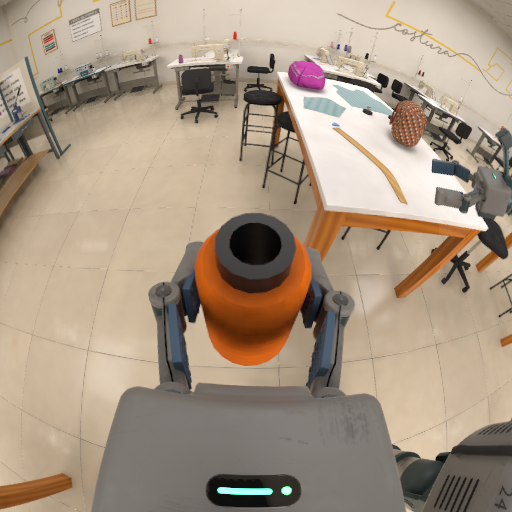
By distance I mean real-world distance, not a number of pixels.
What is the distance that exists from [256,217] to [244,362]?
0.356 feet

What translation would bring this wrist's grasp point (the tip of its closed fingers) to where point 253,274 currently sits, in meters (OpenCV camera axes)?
(0.001, -0.004, -0.056)

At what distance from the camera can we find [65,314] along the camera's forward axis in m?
1.244

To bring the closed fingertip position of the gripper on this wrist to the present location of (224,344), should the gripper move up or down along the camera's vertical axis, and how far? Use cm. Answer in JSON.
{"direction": "down", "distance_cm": 4.2}

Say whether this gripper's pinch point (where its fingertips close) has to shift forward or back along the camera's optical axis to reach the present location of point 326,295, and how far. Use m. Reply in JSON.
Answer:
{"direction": "back", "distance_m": 0.033}

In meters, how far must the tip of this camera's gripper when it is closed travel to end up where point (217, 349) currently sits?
0.069

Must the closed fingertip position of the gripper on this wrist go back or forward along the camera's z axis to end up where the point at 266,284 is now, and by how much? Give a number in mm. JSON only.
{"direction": "back", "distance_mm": 53}

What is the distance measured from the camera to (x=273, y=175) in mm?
2118

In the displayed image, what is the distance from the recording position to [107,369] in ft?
3.615

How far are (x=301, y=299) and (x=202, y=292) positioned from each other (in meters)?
0.040

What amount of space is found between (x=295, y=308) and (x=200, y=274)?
41 mm

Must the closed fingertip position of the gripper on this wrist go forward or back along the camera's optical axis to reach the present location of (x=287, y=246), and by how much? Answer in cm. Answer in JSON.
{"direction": "back", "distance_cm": 4.9}

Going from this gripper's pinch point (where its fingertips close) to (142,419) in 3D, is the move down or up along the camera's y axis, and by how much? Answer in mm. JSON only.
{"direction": "down", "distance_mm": 28}

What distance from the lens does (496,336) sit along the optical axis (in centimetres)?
128.1

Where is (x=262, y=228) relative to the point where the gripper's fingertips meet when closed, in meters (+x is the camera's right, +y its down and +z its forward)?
(0.005, -0.021, -0.040)

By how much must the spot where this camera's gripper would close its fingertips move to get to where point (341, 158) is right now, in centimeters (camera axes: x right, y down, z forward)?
(36.0, -41.8, 74.0)

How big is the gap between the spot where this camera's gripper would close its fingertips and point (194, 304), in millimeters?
41

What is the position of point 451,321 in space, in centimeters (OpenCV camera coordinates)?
(159.0, 53.3, 138.3)

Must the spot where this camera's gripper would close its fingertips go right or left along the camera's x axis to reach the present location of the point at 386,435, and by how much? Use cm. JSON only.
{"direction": "right", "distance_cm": 3.4}

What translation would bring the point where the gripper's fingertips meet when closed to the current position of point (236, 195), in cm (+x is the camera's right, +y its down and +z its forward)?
(-16.3, -52.3, 179.8)
